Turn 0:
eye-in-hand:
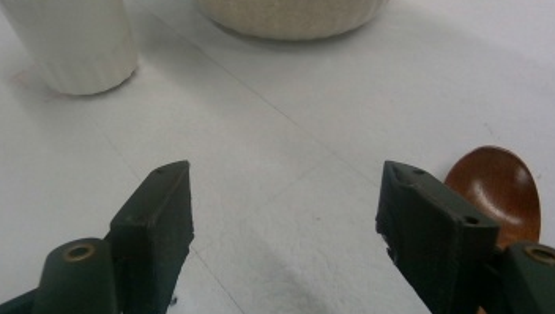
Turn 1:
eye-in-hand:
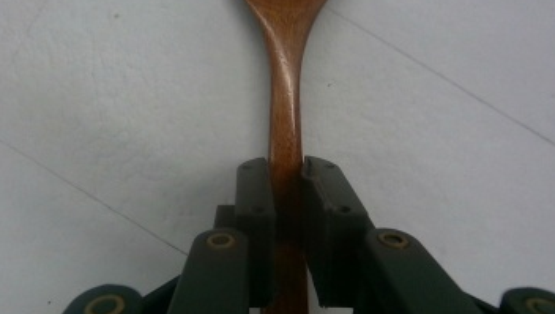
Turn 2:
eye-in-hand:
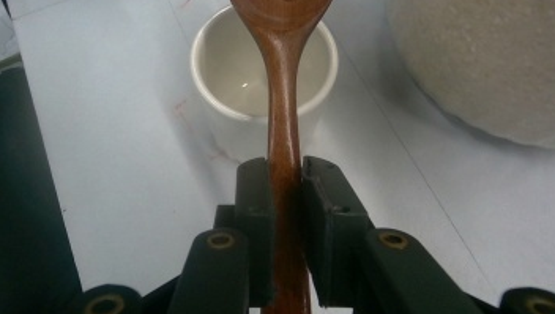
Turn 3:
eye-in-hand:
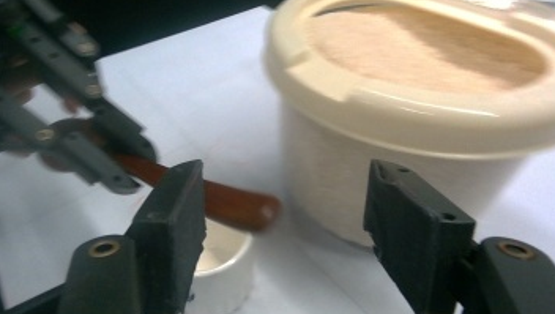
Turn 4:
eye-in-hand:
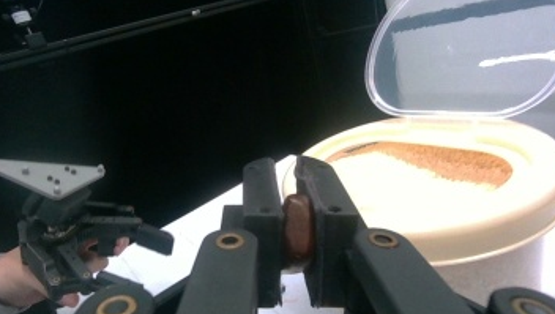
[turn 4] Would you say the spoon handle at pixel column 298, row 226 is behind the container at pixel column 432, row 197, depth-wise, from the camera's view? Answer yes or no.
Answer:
no
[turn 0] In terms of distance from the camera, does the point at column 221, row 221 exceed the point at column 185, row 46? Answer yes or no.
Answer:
no
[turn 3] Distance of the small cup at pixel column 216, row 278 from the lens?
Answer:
~0.191 m
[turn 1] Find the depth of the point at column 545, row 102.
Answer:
~0.120 m
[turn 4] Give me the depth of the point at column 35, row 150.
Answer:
~0.977 m
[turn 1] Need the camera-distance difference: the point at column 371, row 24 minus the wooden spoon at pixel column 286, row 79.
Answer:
~0.020 m
